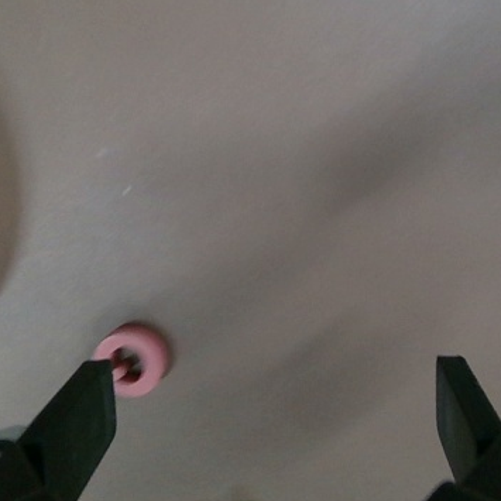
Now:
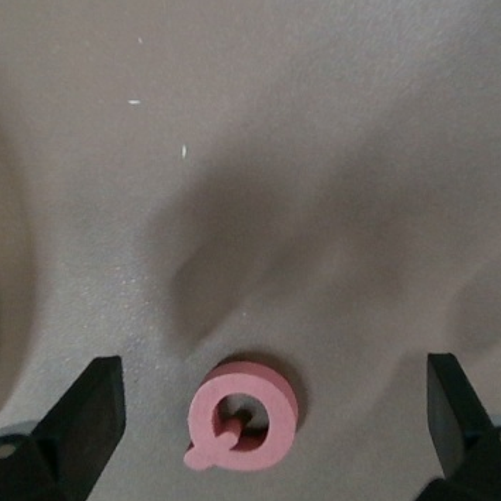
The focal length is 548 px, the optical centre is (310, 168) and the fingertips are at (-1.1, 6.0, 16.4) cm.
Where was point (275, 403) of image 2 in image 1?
[152, 357]
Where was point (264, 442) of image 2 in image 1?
[140, 379]
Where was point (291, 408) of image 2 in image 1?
[162, 362]
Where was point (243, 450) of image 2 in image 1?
[126, 382]
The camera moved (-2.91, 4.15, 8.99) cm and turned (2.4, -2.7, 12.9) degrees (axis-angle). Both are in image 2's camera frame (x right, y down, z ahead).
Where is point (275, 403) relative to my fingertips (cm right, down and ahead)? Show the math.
Match in image 1: (152, 357)
Lens distortion: small
Without the rotation = (152, 357) rotated by (-2.4, 2.7, -12.9) degrees = (226, 409)
Shift in x = 226 - 275 = -49 px
Pixels from centre = 226 - 310 = -84 px
Depth = (focal length × move right - pixels from centre × move ahead) / shift = (548 × (-2.91) - (-84) × 8.99) / (-49) = (-1594.68 - (-755.16)) / (-49) = -839.52 / (-49) = 17.1 cm
Right of the camera = (x - centre x) × depth / focal length = (275 - 310) × 17.1 / 548 = -1.1 cm
Down from the camera = (y - centre y) × depth / focal length = (403 - 168) × 17.1 / 548 = 7.3 cm
From the fingertips = (right, down, depth) - fingertips = (-1.1, 7.3, 17.1) - (-1.1, 6.0, 16.4) = (0.0, 1.3, 0.7) cm
Would the fingertips close on that exact spot? maybe
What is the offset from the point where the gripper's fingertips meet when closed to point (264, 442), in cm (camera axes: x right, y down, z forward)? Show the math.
Match in image 1: (140, 379)
Lens distortion: small
Without the rotation = (140, 379) rotated by (-2.4, 2.7, -12.9) degrees = (219, 433)
Shift in x = 219 - 264 = -45 px
Pixels from centre = 219 - 310 = -91 px
Depth = (focal length × move right - pixels from centre × move ahead) / shift = (548 × (-2.91) - (-91) × 8.99) / (-45) = (-1594.68 - (-818.09)) / (-45) = -776.59 / (-45) = 17.3 cm
Right of the camera = (x - centre x) × depth / focal length = (264 - 310) × 17.3 / 548 = -1.5 cm
Down from the camera = (y - centre y) × depth / focal length = (442 - 168) × 17.3 / 548 = 8.7 cm
From the fingertips = (right, down, depth) - fingertips = (-1.5, 8.7, 17.3) - (-1.1, 6.0, 16.4) = (-0.4, 2.7, 0.9) cm
Would the fingertips close on that exact spot? no
